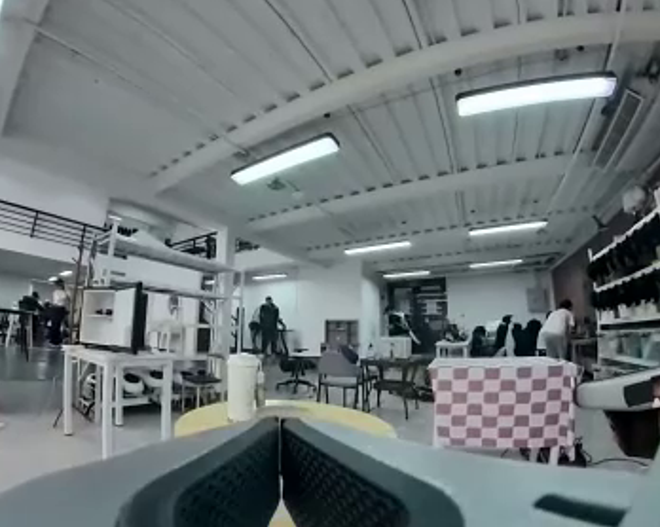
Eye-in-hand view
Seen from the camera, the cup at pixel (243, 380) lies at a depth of 0.70 metres.
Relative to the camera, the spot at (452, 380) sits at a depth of 1.54 metres.
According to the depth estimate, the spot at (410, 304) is 5.38 metres from the camera.
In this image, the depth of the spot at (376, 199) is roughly 3.91 metres.
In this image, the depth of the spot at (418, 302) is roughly 5.34 metres.
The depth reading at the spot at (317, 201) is 4.20 metres.
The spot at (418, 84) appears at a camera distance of 2.16 metres.
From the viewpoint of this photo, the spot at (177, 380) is 2.72 metres away.
